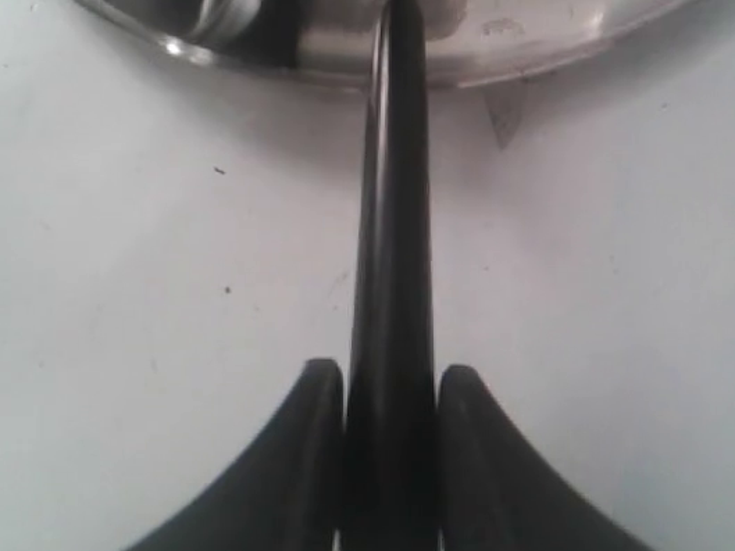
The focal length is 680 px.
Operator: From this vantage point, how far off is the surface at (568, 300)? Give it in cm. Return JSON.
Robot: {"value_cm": 15.9}
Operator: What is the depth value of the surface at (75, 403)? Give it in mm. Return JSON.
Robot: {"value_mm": 161}
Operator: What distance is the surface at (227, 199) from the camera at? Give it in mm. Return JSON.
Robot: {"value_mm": 176}
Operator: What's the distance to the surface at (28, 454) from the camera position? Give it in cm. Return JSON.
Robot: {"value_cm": 15.8}
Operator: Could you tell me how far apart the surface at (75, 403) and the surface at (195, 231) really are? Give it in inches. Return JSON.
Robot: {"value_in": 1.9}
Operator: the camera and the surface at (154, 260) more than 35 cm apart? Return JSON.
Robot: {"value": false}
